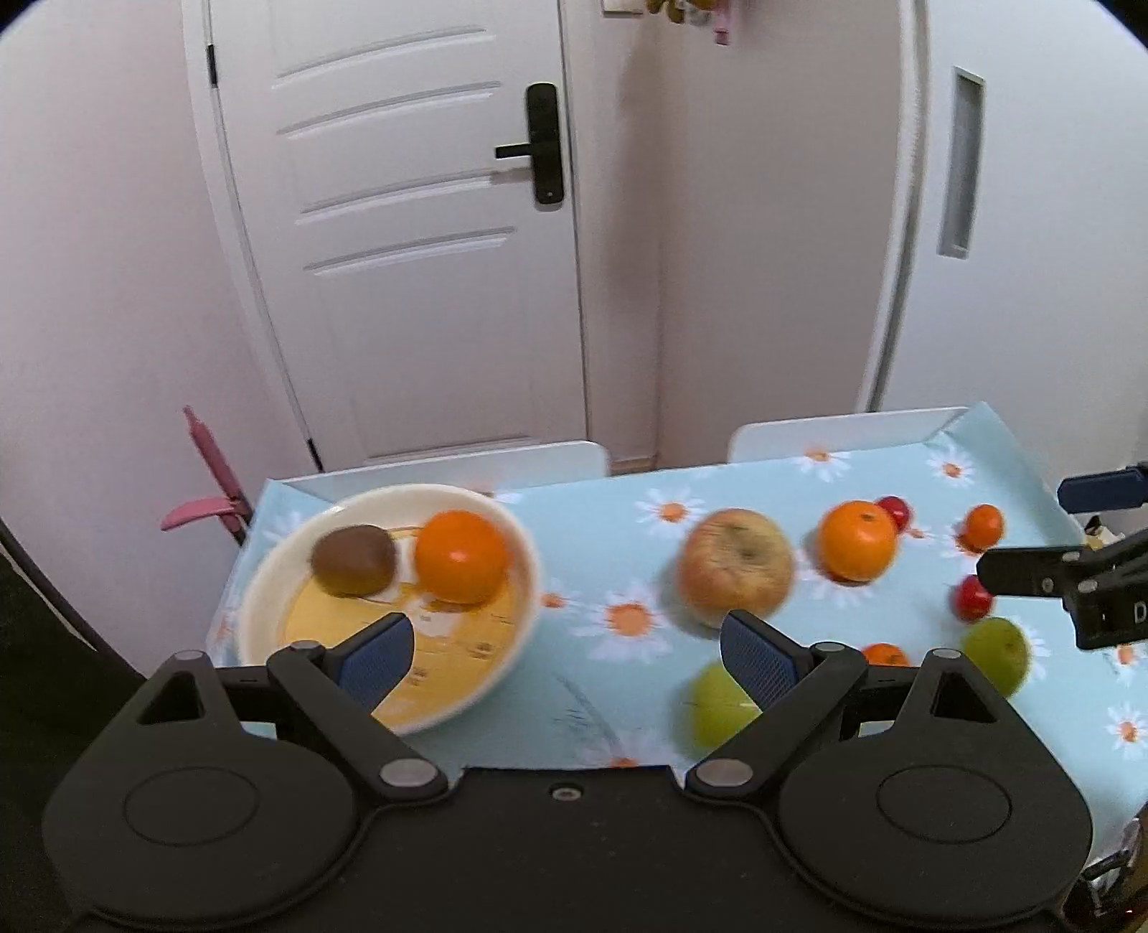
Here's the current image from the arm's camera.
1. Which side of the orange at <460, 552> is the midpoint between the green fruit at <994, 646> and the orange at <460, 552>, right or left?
right
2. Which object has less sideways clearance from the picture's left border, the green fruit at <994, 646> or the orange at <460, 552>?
the orange
